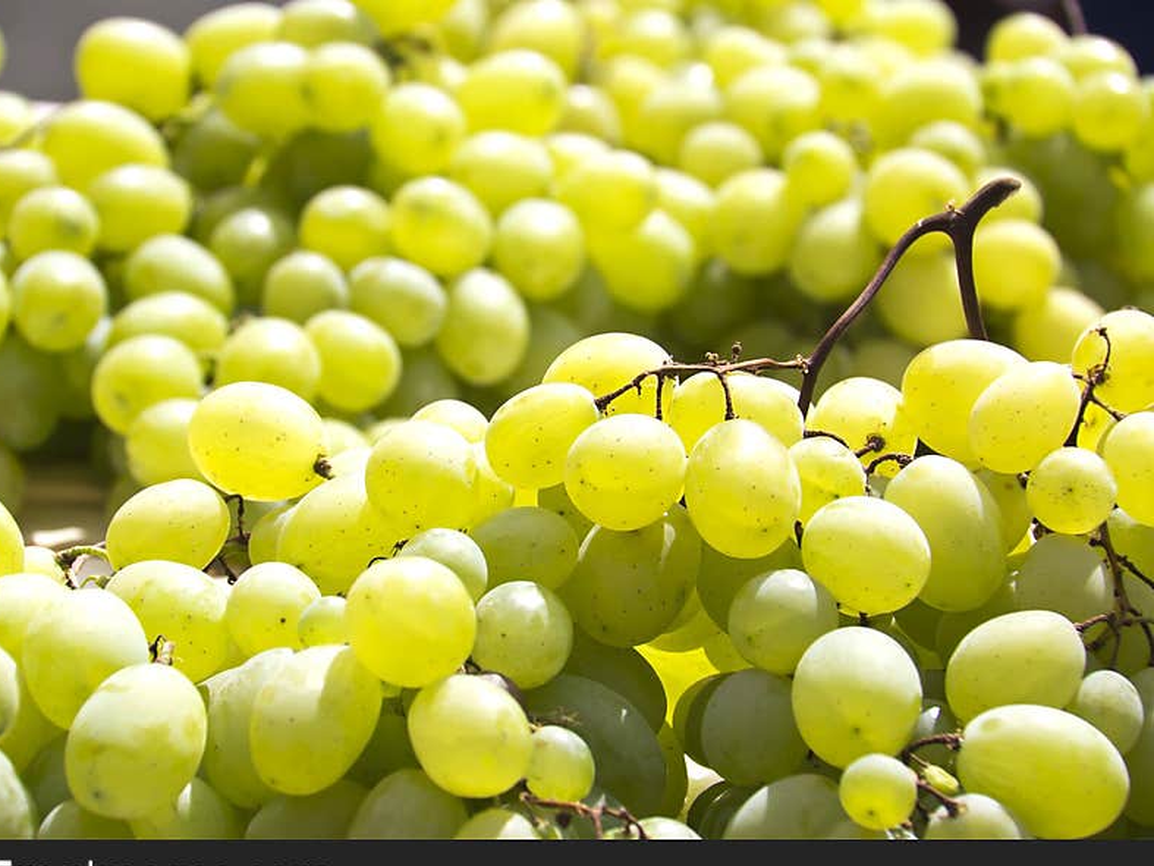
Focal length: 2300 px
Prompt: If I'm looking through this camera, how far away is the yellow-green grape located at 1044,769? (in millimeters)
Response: 297 mm

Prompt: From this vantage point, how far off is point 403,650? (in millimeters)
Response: 298 mm

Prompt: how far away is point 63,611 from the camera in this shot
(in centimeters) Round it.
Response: 31 cm

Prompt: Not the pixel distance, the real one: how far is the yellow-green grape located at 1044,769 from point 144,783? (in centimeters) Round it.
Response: 12 cm

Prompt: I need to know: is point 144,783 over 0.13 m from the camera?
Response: Yes

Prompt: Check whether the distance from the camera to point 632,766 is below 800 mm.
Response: Yes

